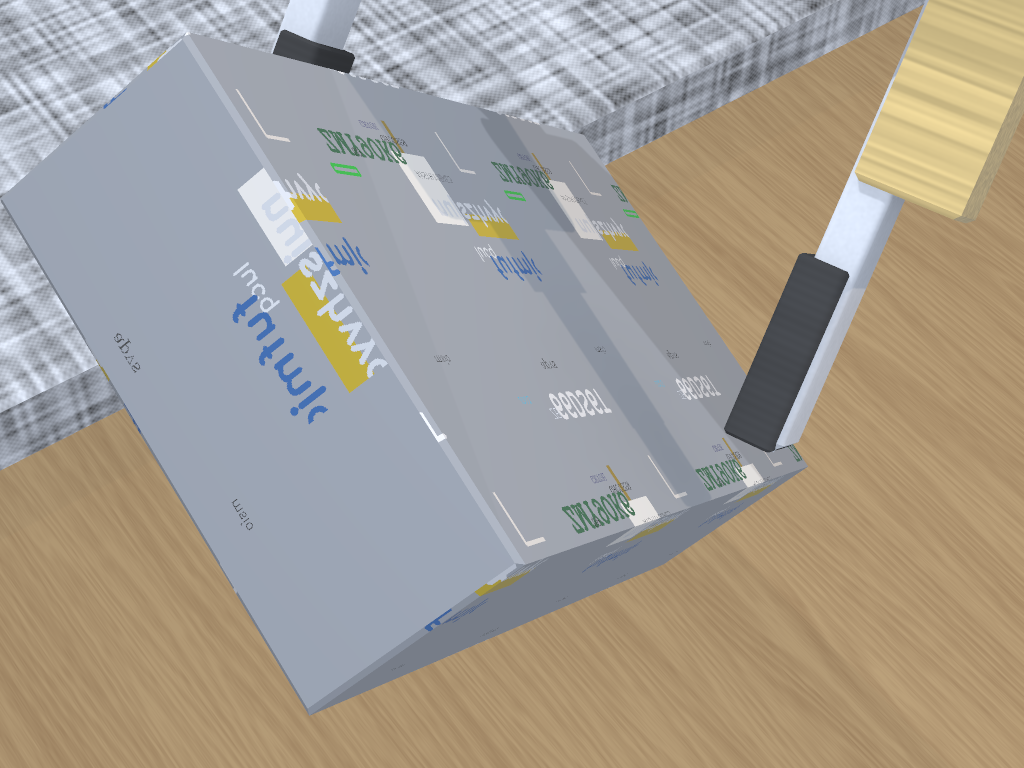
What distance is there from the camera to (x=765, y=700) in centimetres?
121.0

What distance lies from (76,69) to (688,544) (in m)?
0.37

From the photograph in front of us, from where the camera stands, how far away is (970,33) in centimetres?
27.7

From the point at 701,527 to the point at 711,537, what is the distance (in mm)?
948

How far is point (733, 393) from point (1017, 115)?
0.312 feet

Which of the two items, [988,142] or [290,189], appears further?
[988,142]

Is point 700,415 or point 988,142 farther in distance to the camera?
point 700,415

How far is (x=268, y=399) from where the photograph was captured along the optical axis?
24.2 cm

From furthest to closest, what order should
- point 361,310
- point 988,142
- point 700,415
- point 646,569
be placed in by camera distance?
1. point 646,569
2. point 700,415
3. point 988,142
4. point 361,310

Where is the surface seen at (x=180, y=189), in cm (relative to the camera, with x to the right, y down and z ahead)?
(-4.4, -2.6, 24.6)

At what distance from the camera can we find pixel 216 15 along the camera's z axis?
681 mm

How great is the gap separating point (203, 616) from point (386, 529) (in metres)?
1.03

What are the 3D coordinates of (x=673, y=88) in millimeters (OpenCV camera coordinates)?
(58, -106, 668)

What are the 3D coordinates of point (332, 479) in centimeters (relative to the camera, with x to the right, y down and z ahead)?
(-2.3, 1.2, 23.9)

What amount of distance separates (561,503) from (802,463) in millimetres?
131

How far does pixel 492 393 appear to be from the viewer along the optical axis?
257mm

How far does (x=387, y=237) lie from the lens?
0.26 meters

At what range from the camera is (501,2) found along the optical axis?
2.262 feet

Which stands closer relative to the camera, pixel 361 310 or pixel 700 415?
pixel 361 310

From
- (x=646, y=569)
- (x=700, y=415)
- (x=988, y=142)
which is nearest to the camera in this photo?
(x=988, y=142)

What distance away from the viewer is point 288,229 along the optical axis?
240 millimetres

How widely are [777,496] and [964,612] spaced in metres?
0.15

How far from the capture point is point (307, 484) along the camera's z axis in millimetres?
241
